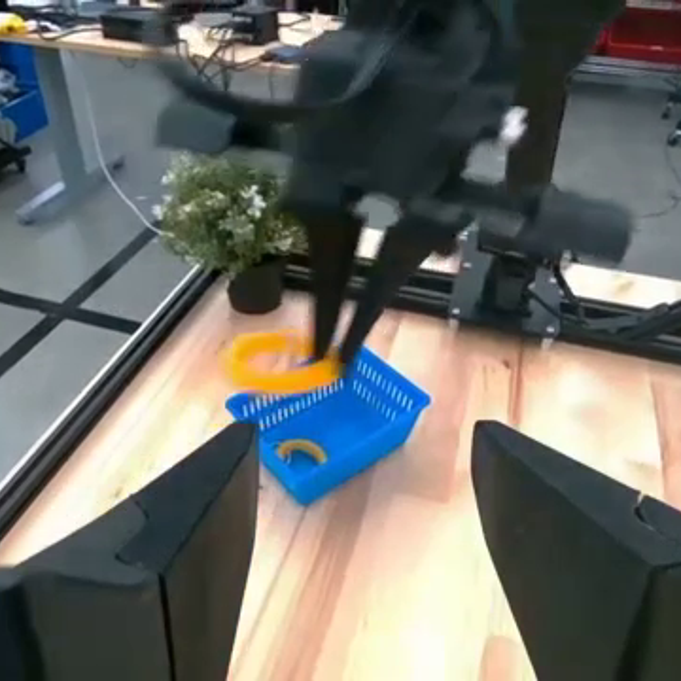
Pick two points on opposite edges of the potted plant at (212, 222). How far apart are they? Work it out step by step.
Physical span ≈ 14.4 cm
Opposite edges: (163, 200), (286, 255)
Span in the image = √((286 - 163)² + (255 - 200)²) = 135 px
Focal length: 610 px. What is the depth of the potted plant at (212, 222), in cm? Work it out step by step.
Depth = focal length · physical span / span in the image = 610 · 14.4 / 135 = 65.1 cm
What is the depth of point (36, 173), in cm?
302.7
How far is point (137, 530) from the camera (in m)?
0.07
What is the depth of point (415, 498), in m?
0.54
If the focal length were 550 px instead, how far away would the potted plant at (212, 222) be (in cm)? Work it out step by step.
Depth = focal length · physical span / span in the image = 550 · 14.4 / 135 = 58.7 cm
